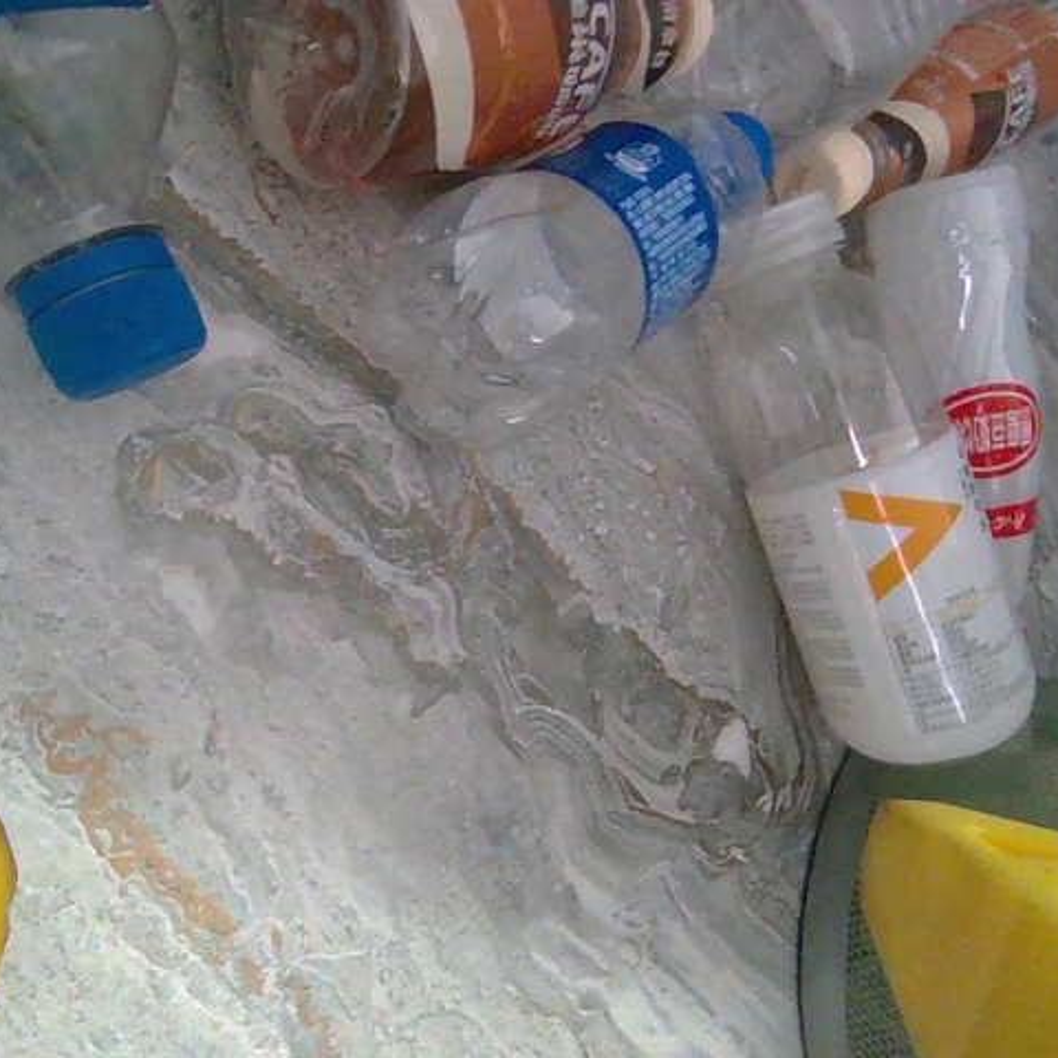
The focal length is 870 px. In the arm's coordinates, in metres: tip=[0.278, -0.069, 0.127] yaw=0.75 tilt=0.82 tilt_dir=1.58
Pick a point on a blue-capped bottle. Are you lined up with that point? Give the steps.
Blue-capped bottle: pixel (82, 155)
Spot straight below the gripper: (124, 746)
Gap right in the image ≈ -0.024 m
Gap up in the image ≈ 0.106 m
Image right, in the arm's axes = (cos(yaw), sin(yaw)) = (cos(0.75), sin(0.75)) = (0.732, 0.682)
Image up, in the arm's axes = (-sin(yaw), cos(yaw)) = (-0.682, 0.732)
Move = gap right * image right + gap up * image up = -0.024 * (0.732, 0.682) + 0.106 * (-0.682, 0.732) = (-0.090, 0.061) m
New position = tip + move = (0.278, -0.069) + (-0.090, 0.061) = (0.188, -0.008) m
Distance to move = sqrt((-0.090)^2 + 0.061^2) = 0.109 m
Lined up (within 0.02 m)? 0.109 >= 0.02, so no
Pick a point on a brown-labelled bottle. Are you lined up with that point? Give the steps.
Brown-labelled bottle: pixel (433, 76)
Spot straight below the gripper: (124, 746)
Gap right in the image ≈ 0.034 m
Gap up in the image ≈ 0.132 m
Image right, in the arm's axes = (cos(yaw), sin(yaw)) = (cos(0.75), sin(0.75)) = (0.732, 0.682)
Image up, in the arm's axes = (-sin(yaw), cos(yaw)) = (-0.682, 0.732)
Move = gap right * image right + gap up * image up = 0.034 * (0.732, 0.682) + 0.132 * (-0.682, 0.732) = (-0.065, 0.120) m
New position = tip + move = (0.278, -0.069) + (-0.065, 0.120) = (0.213, 0.051) m
Distance to move = sqrt((-0.065)^2 + 0.120^2) = 0.136 m
Lined up (within 0.02 m)? 0.136 >= 0.02, so no
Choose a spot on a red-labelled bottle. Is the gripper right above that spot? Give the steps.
Red-labelled bottle: pixel (988, 375)
Spot straight below the gripper: (124, 746)
Gap right in the image ≈ 0.307 m
Gap up in the image ≈ 0.123 m
Image right, in the arm's axes = (cos(yaw), sin(yaw)) = (cos(0.75), sin(0.75)) = (0.732, 0.682)
Image up, in the arm's axes = (-sin(yaw), cos(yaw)) = (-0.682, 0.732)
Move = gap right * image right + gap up * image up = 0.307 * (0.732, 0.682) + 0.123 * (-0.682, 0.732) = (0.141, 0.299) m
New position = tip + move = (0.278, -0.069) + (0.141, 0.299) = (0.419, 0.230) m
Distance to move = sqrt(0.141^2 + 0.299^2) = 0.331 m
Lined up (within 0.02 m)? 0.331 >= 0.02, so no
